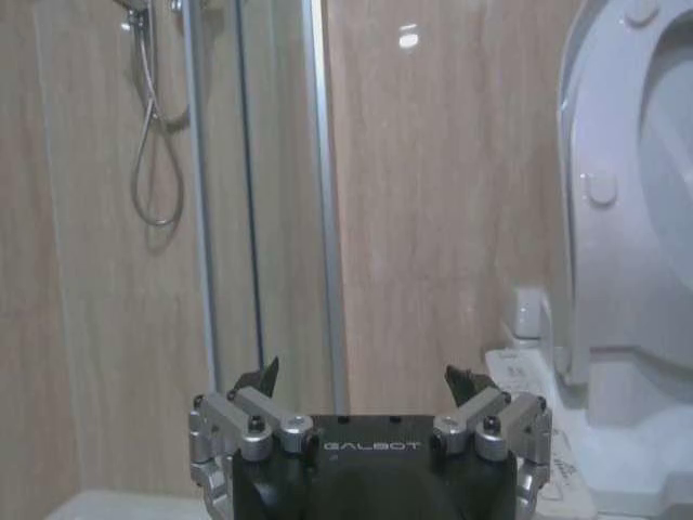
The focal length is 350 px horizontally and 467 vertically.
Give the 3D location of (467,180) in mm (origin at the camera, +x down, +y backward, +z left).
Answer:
(-139, -788, -266)

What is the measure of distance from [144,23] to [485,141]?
2.920 feet

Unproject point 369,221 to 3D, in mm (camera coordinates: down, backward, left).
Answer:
(-72, -826, -48)

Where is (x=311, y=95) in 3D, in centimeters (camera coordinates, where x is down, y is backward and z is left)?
(-29.3, -82.2, 8.9)

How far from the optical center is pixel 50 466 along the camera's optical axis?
1.001 meters

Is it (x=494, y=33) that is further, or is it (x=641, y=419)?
(x=494, y=33)

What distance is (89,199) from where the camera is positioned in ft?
3.278

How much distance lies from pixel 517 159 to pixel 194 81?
0.655m

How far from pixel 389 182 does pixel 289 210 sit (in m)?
0.259

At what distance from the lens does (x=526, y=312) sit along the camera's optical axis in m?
0.614

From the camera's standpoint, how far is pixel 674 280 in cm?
40.9

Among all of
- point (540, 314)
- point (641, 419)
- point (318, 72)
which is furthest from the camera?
point (318, 72)

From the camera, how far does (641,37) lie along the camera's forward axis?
479 millimetres

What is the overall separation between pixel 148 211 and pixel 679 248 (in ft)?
3.685

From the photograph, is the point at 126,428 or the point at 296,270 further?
the point at 126,428

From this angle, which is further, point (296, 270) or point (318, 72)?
point (318, 72)

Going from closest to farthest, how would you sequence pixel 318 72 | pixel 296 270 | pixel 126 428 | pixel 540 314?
pixel 540 314 → pixel 296 270 → pixel 318 72 → pixel 126 428

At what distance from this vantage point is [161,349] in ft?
3.200

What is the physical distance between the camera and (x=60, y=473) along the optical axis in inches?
40.00

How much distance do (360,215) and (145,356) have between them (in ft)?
2.241

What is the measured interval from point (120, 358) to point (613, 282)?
1.153m

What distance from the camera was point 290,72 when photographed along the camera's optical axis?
2.336 ft

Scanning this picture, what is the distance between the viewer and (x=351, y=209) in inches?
32.88
